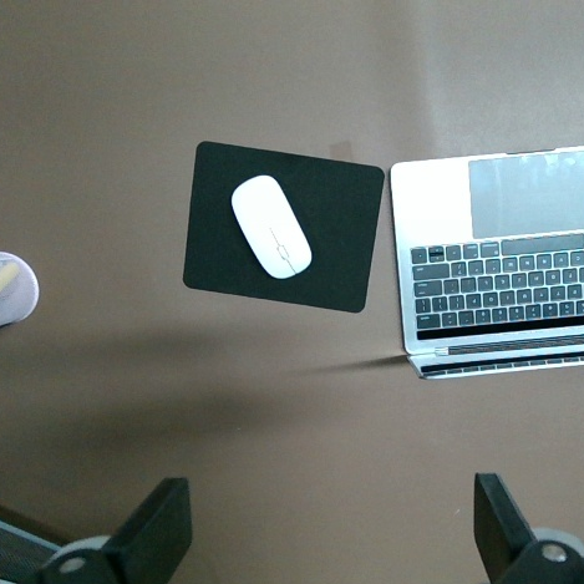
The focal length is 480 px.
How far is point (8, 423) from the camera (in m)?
0.565
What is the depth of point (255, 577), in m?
0.589
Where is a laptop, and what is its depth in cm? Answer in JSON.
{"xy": [533, 254], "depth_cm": 52.8}
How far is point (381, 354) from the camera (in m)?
0.550
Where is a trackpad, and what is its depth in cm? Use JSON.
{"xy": [531, 193], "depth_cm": 51.9}
